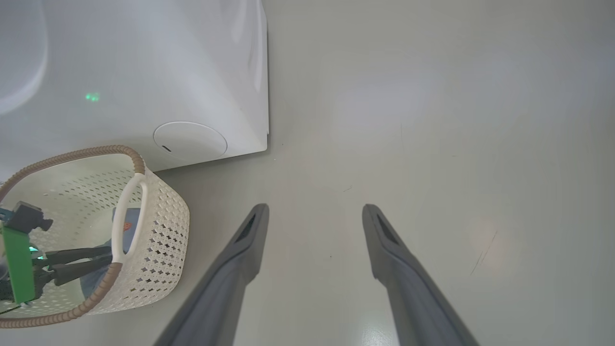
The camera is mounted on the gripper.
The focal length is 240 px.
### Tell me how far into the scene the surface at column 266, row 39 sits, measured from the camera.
approximately 22.7 in

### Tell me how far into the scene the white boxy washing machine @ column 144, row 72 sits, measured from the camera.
approximately 10.2 in

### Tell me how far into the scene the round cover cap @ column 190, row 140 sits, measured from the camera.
approximately 14.9 in

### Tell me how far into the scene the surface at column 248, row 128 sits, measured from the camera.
approximately 14.7 in

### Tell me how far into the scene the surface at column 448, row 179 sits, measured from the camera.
approximately 14.1 in

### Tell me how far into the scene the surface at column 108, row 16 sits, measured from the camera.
approximately 8.0 in

